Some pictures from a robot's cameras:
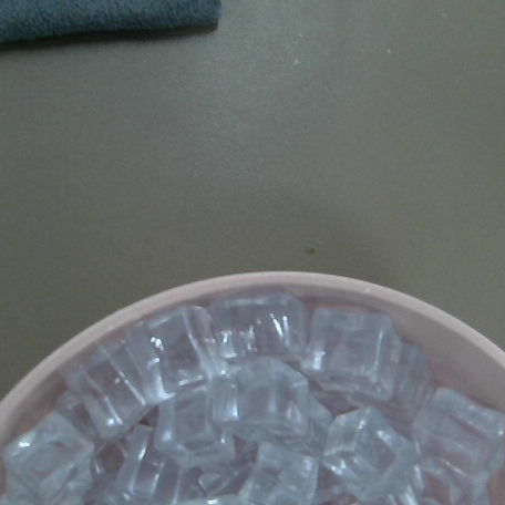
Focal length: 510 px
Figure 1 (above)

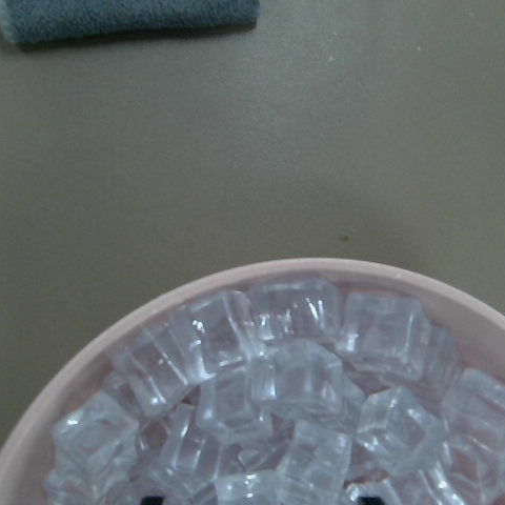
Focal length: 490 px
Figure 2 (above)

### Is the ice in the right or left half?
Right

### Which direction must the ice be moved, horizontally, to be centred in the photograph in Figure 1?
Left

